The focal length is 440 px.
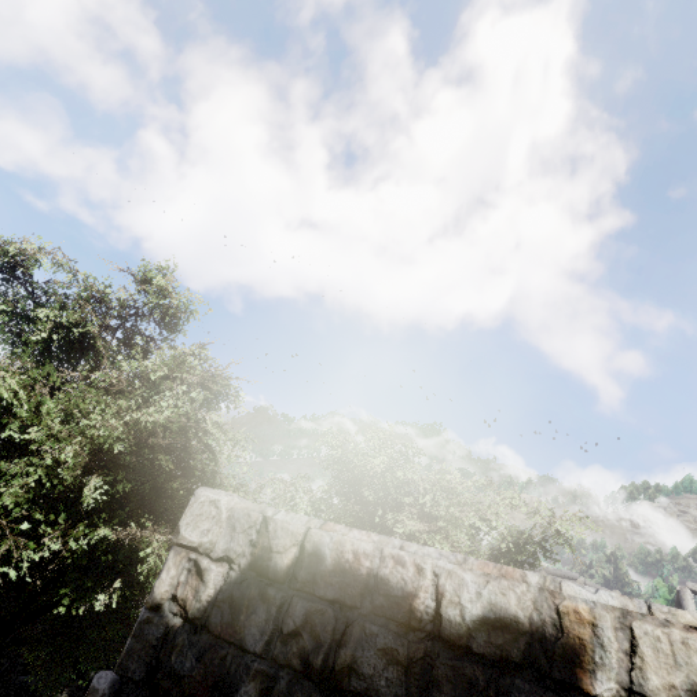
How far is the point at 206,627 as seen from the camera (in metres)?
3.15

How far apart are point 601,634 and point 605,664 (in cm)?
12

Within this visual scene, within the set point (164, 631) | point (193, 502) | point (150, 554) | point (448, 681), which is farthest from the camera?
point (150, 554)

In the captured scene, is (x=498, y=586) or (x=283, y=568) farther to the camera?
(x=283, y=568)

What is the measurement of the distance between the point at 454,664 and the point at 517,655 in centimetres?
34

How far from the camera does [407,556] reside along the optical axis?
283 cm

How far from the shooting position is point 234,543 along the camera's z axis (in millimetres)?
3418

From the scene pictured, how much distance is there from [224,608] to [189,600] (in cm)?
33

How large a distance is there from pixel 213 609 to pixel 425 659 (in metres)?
1.53

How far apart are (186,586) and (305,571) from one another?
0.99 m

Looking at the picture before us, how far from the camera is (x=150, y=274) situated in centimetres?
764

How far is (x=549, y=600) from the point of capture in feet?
7.79

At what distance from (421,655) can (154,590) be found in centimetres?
210

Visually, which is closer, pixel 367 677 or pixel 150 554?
pixel 367 677

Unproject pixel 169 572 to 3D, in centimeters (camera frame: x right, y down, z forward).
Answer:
(-134, 170, 352)

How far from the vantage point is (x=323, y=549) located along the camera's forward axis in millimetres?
3091

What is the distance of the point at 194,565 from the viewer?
3.46 m

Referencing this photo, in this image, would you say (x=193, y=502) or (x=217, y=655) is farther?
(x=193, y=502)

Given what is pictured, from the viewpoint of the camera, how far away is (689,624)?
6.81 feet

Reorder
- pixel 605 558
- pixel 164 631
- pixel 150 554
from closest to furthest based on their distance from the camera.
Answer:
pixel 164 631
pixel 150 554
pixel 605 558

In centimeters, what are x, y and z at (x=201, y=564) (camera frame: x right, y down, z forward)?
(-108, 161, 344)

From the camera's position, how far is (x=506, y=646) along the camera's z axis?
2.35 m

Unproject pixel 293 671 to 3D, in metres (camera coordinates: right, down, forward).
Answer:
(-0.32, 1.94, 2.76)
